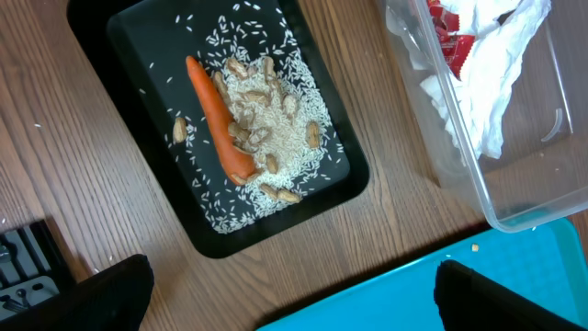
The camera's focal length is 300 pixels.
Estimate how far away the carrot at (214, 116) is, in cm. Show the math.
True span: about 13.4 cm
Endpoints: (186, 58), (245, 179)
Span in the image = sqrt((245 - 186)^2 + (179 - 58)^2) = 135 px
Distance = focal length * true span / span in the image = 300 * 13.4 / 135 = 29.8 cm
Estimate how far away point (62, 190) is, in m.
0.32
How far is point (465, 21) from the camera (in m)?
0.26
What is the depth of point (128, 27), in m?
0.30
